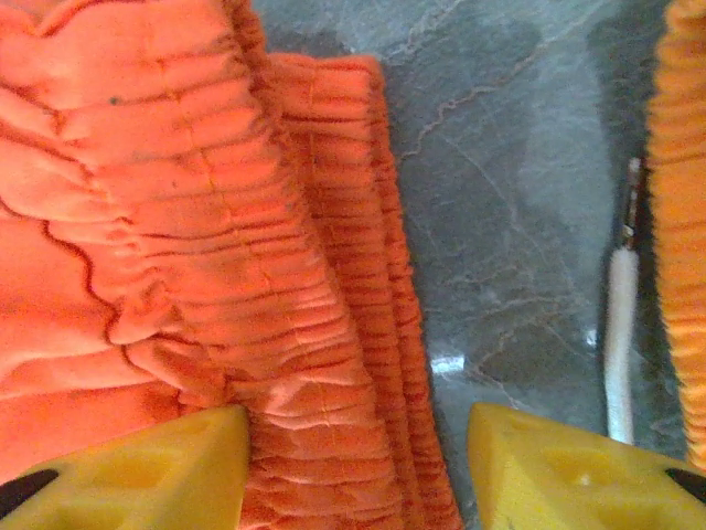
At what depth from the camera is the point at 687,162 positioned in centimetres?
6.6

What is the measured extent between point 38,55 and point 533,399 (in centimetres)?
11.5

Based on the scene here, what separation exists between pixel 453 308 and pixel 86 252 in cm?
7.4

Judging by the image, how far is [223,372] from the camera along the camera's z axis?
8.2 cm

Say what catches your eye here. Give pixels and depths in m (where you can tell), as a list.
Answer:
- white cord [619, 331]
- ruched waistband [331, 331]: 0.080 m

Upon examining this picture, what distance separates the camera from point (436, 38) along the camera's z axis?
79 millimetres

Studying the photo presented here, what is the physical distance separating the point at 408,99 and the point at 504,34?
0.020 m

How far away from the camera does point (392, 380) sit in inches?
3.62

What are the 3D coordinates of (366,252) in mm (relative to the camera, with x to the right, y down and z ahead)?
(2, -2, 83)

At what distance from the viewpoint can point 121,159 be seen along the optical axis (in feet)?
0.221

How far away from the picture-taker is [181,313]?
78mm

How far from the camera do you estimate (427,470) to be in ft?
0.343

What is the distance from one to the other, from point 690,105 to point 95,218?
94 millimetres

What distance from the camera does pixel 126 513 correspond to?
0.057 metres

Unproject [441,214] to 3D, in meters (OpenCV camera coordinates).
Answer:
(0.018, -0.010, 0.090)

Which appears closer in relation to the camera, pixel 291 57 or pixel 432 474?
pixel 291 57
